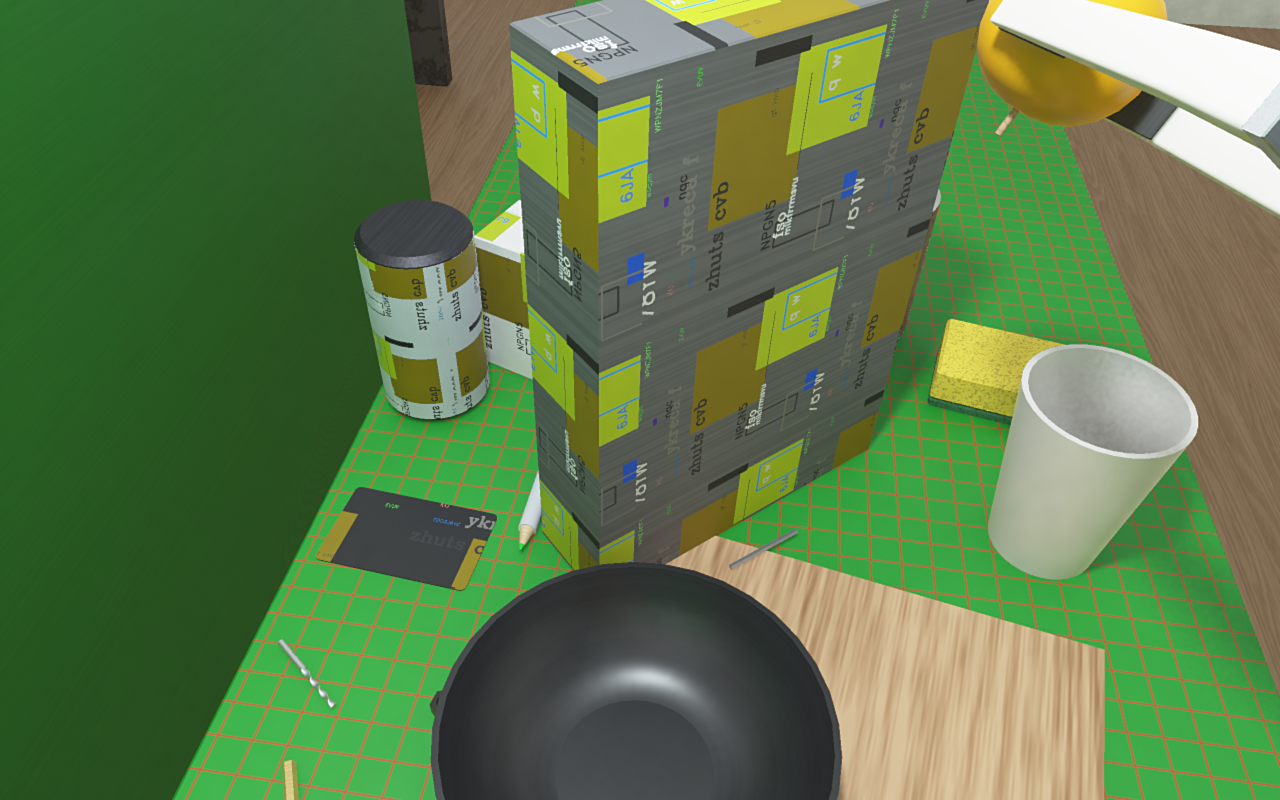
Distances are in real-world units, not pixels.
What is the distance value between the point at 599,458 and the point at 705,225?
0.12 m

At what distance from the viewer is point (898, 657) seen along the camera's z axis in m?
0.48

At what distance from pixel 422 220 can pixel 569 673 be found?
0.860 ft

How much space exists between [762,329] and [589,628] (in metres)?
0.17

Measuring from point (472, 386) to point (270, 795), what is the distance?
0.838 ft

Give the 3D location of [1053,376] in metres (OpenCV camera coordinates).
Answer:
(0.217, -0.012, 0.508)

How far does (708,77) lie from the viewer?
338mm

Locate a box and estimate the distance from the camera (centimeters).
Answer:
[720, 247], 39.6 centimeters

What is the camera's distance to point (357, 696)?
46.3 cm

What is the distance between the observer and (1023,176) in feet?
2.77

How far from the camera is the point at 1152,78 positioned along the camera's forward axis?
0.25 m

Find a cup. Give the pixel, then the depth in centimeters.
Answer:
(1072,477), 46.4 centimeters

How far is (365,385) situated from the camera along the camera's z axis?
126.8 cm

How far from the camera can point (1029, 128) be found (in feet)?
2.98

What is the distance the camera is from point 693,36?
339 mm

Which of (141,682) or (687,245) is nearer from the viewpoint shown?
(687,245)

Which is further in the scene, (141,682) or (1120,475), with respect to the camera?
(141,682)

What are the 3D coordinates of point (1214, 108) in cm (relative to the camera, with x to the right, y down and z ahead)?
(14.0, -7.1, 23.6)

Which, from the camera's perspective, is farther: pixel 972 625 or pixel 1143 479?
pixel 972 625
